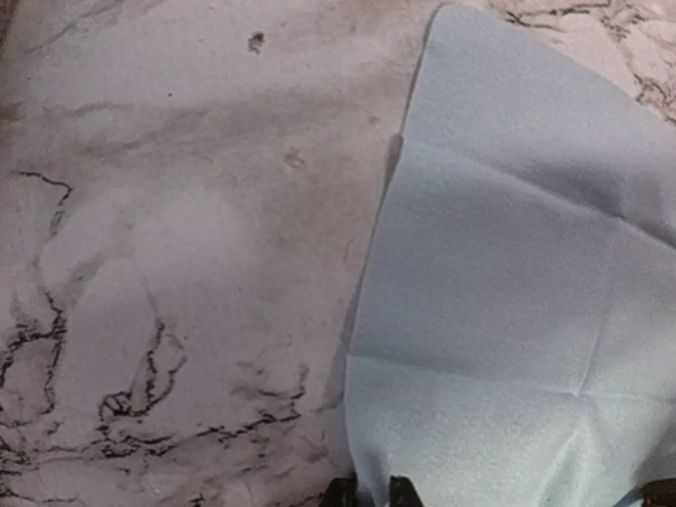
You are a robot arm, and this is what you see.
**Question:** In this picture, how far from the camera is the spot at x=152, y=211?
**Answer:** Approximately 3.4 inches

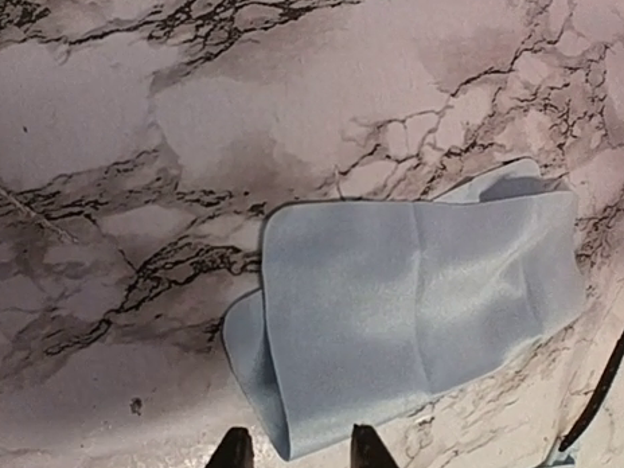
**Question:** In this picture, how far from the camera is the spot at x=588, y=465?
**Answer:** Approximately 7.7 inches

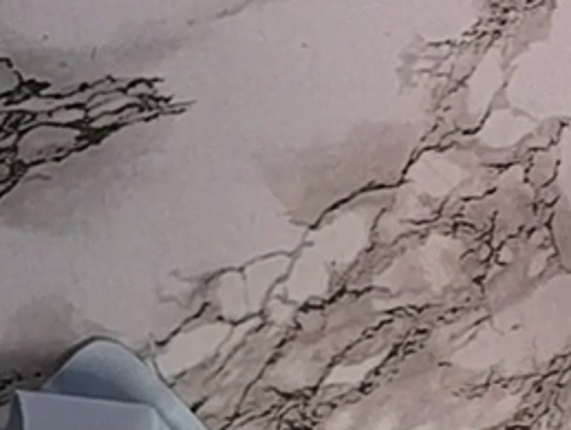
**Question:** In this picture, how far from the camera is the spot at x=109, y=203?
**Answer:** Approximately 6.8 inches

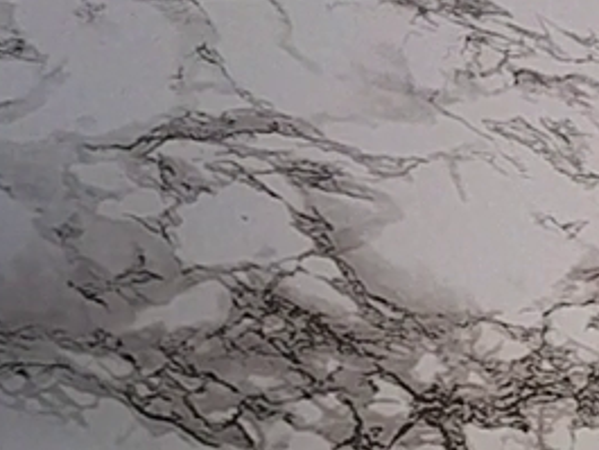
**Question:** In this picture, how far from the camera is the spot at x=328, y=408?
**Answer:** Approximately 11.5 inches

